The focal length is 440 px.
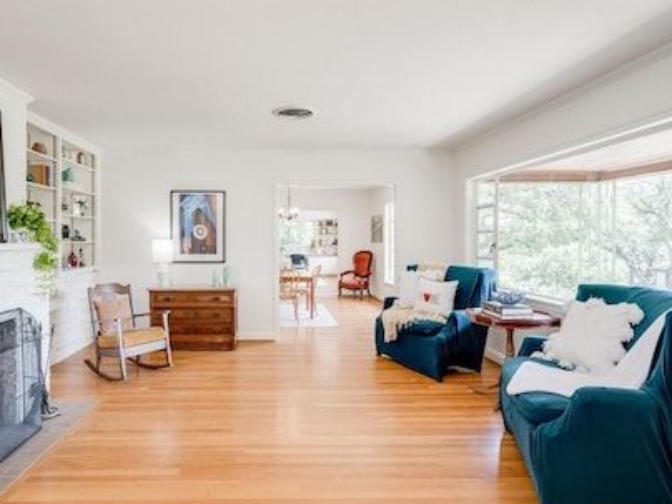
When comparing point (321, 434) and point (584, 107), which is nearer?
point (321, 434)

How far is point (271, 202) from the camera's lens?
545 centimetres

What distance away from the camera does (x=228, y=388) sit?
3739mm

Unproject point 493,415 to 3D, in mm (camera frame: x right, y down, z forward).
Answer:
(1113, 1190, 3470)

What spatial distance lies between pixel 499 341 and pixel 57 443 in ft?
13.8

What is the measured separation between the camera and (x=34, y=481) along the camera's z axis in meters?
2.19

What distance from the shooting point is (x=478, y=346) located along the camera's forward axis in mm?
4407

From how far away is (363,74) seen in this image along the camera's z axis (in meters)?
3.01

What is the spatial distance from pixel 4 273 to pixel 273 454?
6.71ft

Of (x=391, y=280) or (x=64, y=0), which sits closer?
(x=64, y=0)

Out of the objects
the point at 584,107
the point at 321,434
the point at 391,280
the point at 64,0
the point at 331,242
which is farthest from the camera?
the point at 331,242

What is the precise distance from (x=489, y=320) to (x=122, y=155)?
4476mm

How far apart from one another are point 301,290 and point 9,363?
6790mm

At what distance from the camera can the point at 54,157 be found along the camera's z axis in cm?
399

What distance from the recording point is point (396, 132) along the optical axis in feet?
15.5

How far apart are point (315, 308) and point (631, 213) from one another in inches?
179

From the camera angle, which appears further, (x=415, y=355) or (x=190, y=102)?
(x=415, y=355)

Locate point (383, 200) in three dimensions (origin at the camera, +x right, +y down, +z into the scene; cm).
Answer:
(92, -111, 954)

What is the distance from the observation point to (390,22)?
230cm

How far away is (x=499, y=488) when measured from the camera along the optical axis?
2.49 metres

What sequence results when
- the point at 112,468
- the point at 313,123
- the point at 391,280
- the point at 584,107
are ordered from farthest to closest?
1. the point at 391,280
2. the point at 313,123
3. the point at 584,107
4. the point at 112,468

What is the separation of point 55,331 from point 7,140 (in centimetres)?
215

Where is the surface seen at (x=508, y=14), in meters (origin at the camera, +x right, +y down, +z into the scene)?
(0.83, -1.19, 2.30)
